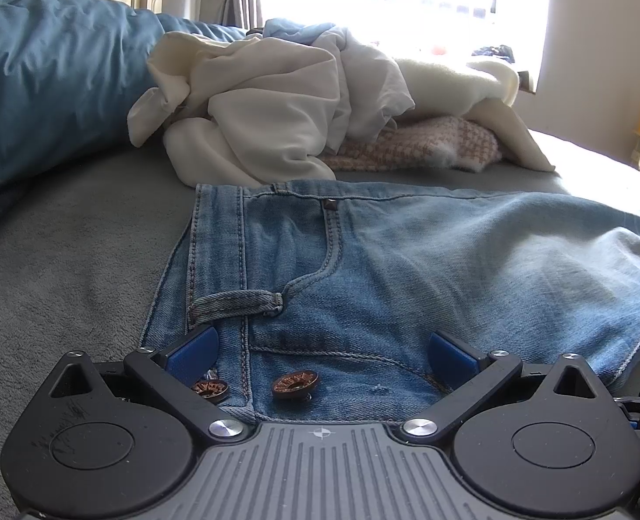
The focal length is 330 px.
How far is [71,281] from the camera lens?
0.170 metres

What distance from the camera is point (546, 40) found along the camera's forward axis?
1082 mm

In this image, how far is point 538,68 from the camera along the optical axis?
1198mm

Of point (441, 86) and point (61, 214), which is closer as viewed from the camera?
point (61, 214)

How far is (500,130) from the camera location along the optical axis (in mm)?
391

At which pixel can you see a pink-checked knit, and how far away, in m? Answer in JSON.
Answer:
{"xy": [423, 148], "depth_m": 0.302}

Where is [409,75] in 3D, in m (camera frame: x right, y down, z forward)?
(0.103, -0.213, 0.327)

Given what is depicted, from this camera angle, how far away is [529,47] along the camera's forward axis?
1.252 metres

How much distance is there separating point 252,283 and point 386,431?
127mm

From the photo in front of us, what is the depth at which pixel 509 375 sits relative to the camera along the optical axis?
0.250 feet

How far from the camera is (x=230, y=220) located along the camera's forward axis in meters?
0.203

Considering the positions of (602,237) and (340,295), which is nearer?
(340,295)

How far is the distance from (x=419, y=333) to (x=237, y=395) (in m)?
0.089

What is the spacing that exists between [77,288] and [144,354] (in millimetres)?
125

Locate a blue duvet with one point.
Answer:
(51, 82)

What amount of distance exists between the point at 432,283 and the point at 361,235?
6.3cm

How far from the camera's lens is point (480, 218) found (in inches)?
8.16

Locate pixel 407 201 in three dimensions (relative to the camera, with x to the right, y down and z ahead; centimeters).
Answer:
(6.6, -4.4, 24.0)

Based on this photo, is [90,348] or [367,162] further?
[367,162]
